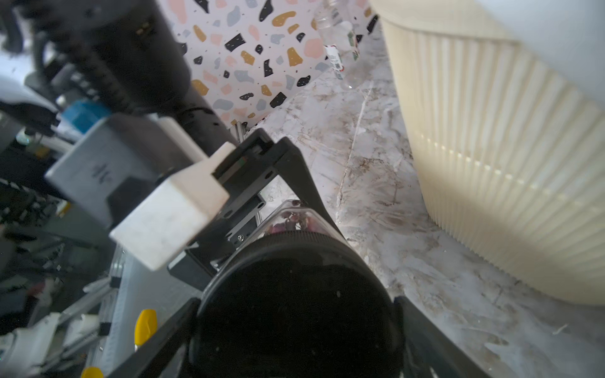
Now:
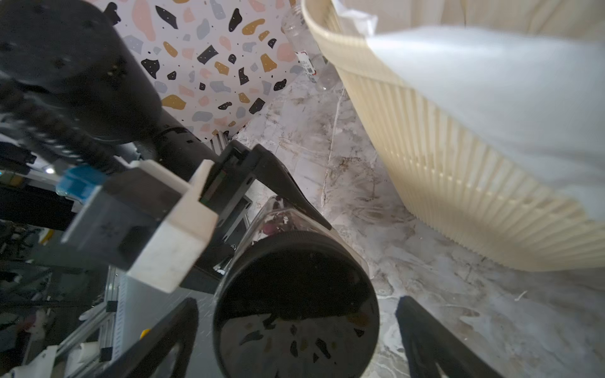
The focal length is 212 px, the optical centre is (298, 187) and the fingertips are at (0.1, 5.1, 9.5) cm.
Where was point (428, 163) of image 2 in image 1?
[483, 157]
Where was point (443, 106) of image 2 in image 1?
[549, 52]
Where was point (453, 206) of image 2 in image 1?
[488, 213]
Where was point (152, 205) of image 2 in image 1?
[158, 159]
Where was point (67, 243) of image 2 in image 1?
[52, 176]
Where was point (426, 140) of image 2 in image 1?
[493, 122]
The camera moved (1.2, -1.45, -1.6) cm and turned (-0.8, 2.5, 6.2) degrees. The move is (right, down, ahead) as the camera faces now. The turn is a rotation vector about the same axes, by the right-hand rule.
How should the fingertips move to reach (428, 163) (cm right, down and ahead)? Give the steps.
In image 1: (483, 157)
Lens distortion: small
Without the rotation = (483, 157) rotated by (0.8, -2.5, -6.2) degrees = (464, 136)
Disparity in x = 464 - 428 = 36 px
Pixels from centre = 464 - 298 = 166 px
Depth = (focal length * move right - pixels from centre * move ahead) / disparity = (212 * 1.2 - 166 * (-1.6)) / 36 = (254.4 - (-265.6)) / 36 = 520 / 36 = 14.4 cm
Right of the camera = (x - centre x) * depth / focal length = (428 - 298) * 14.4 / 212 = 8.8 cm
Down from the camera = (y - centre y) * depth / focal length = (163 - 187) * 14.4 / 212 = -1.6 cm
From the fingertips = (right, down, depth) - fingertips = (8.8, -1.6, 14.4) - (0.1, 5.1, 9.5) = (8.7, -6.7, 4.9) cm
Would closing now pinch that exact spot? no
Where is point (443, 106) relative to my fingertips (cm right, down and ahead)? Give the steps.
In image 1: (549, 52)
Lens distortion: small
Without the rotation = (549, 52) rotated by (0.8, -2.5, -6.2) degrees = (515, 29)
Disparity in y = 29 - 106 = -77 px
Pixels from centre = 29 - 187 = -158 px
Depth = (focal length * move down - pixels from centre * move ahead) / disparity = (212 * (-1.45) - (-158) * (-1.6)) / (-77) = (-307.4 - 252.8) / (-77) = -560.2 / (-77) = 7.3 cm
Right of the camera: about 5.0 cm
Down from the camera: about -2.6 cm
From the fingertips = (right, down, depth) - fingertips = (5.0, -2.6, 7.3) - (0.1, 5.1, 9.5) = (4.9, -7.7, -2.2) cm
Would closing now pinch that exact spot? no
